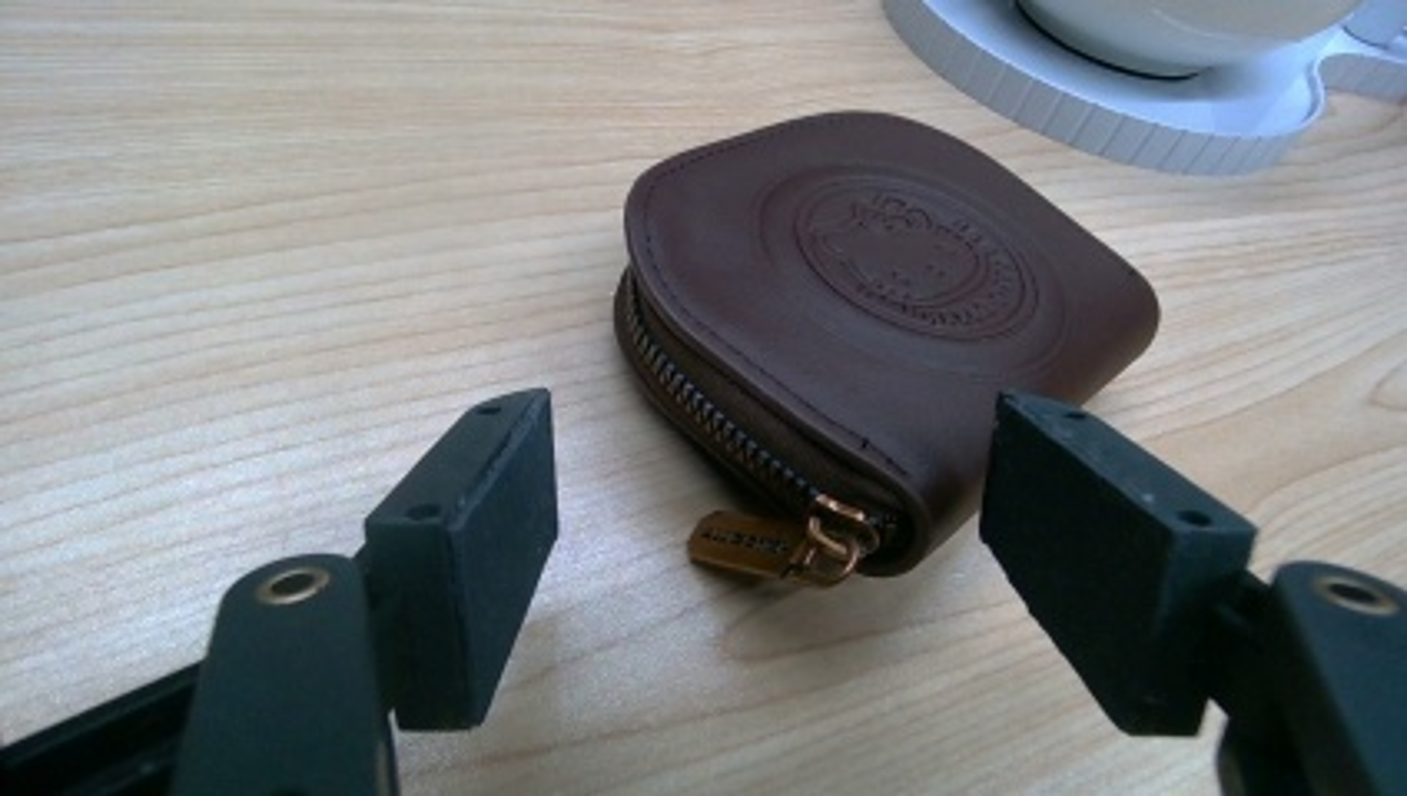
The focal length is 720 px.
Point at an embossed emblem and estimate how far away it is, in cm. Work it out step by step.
Location: (900, 250)
Edge pixels: (802, 214), (1030, 305)
Size in pixels = sqrt((1030 - 802)^2 + (305 - 214)^2) = 245 px
Physical size: about 4.7 cm
Distance = focal length * physical size / size in pixels = 720 * 4.7 / 245 = 13.8 cm
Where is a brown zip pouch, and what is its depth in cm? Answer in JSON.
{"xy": [861, 286], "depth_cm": 13.0}
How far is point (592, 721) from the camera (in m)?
0.106
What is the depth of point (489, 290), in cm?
15.4
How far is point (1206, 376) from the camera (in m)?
0.178
